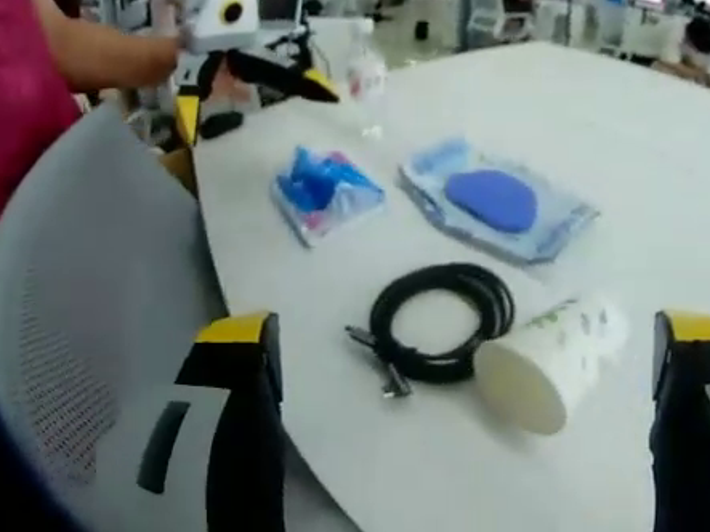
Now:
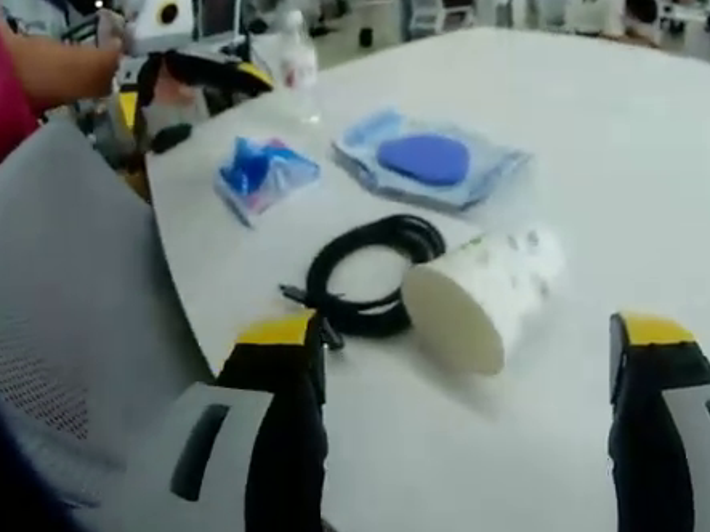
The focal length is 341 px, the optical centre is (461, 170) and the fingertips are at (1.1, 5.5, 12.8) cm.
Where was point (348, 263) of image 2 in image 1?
[412, 306]
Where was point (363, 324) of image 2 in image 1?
[428, 372]
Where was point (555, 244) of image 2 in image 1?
[620, 318]
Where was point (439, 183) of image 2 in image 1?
[507, 230]
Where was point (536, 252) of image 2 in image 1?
[605, 332]
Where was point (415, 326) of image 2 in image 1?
[478, 378]
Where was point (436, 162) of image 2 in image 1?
[504, 205]
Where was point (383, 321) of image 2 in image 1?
[448, 371]
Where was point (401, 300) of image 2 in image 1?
[470, 359]
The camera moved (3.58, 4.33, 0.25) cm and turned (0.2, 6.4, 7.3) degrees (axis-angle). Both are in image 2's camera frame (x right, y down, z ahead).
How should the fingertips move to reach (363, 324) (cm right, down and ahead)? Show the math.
Same point in image 1: (428, 372)
Lens distortion: too large to triangulate
Estimated depth ≈ 19.0 cm
Right of the camera ≈ -6.1 cm
Down from the camera ≈ 9.6 cm
From the fingertips = (right, down, depth) − fingertips = (-6.1, 9.6, 19.0) − (1.1, 5.5, 12.8) = (-7.2, 4.1, 6.2) cm
Would the fingertips close on that exact spot? no
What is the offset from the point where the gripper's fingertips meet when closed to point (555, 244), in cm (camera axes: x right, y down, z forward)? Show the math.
Same point in image 1: (620, 318)
Lens distortion: too large to triangulate
Estimated depth ≈ 19.6 cm
Right of the camera ≈ 5.6 cm
Down from the camera ≈ 4.5 cm
From the fingertips = (right, down, depth) − fingertips = (5.6, 4.5, 19.6) − (1.1, 5.5, 12.8) = (4.5, -1.0, 6.8) cm
Would the fingertips close on that exact spot? no
